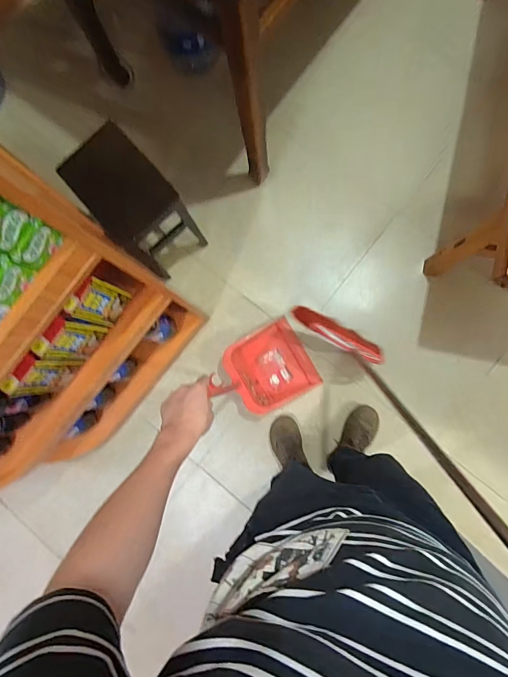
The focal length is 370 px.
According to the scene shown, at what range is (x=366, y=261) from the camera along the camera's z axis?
140.9cm

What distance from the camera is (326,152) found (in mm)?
1506

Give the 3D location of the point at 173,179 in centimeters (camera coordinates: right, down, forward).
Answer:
(-32.8, -64.7, 149.6)

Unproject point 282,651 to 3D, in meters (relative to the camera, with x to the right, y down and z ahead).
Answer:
(0.017, 0.189, 0.222)

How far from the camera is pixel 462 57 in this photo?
148.7 cm

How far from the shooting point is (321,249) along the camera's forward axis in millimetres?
1435

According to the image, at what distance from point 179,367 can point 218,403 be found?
20.4cm

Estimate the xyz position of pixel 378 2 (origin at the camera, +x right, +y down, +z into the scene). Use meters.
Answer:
(0.487, -1.320, 1.446)

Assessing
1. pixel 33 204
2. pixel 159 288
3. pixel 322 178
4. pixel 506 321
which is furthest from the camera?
pixel 322 178

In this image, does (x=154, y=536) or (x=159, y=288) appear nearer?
(x=154, y=536)

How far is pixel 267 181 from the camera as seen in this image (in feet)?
4.814

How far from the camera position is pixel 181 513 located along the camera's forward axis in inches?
54.69

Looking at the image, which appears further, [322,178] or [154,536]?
[322,178]

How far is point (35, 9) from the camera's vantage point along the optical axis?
1676 mm

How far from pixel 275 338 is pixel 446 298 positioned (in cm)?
61.8

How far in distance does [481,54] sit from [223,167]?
3.556ft

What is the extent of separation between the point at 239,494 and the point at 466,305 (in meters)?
1.048

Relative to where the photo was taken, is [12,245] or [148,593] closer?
[12,245]

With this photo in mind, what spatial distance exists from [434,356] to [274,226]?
0.774 metres

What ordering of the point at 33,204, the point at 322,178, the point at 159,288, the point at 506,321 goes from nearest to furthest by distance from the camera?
1. the point at 33,204
2. the point at 159,288
3. the point at 506,321
4. the point at 322,178

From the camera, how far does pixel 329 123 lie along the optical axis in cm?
153.0

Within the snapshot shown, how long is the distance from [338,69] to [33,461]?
5.823 feet

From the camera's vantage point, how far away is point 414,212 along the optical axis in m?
1.420
